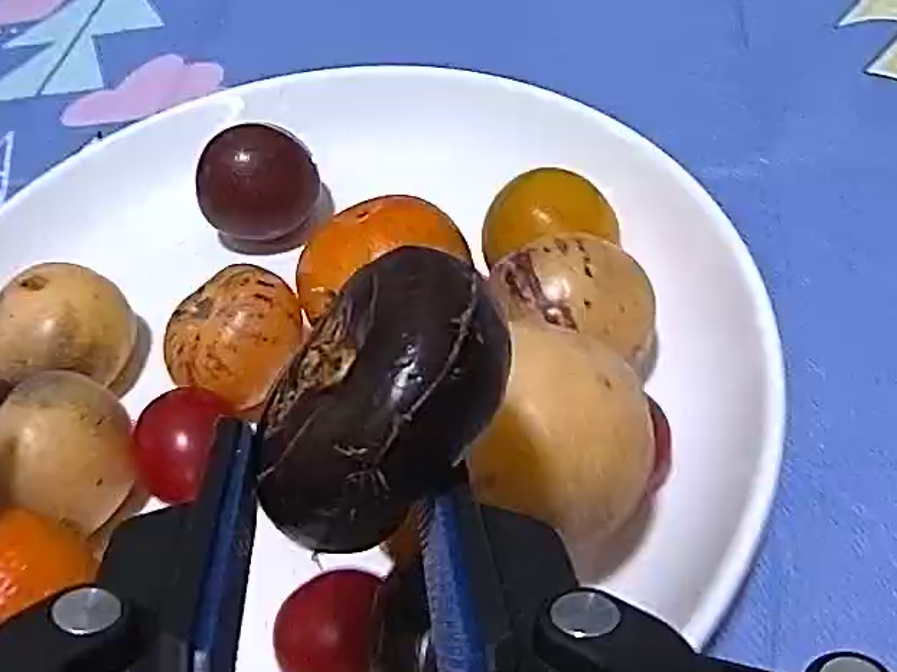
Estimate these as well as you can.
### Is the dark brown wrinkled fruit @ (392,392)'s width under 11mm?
No.

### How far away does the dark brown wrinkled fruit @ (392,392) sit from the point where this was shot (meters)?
0.104m.

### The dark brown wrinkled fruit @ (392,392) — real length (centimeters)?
4.2cm.

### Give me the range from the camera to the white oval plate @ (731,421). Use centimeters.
18.5cm.

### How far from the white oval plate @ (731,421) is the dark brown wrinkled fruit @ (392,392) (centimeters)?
11.8cm.

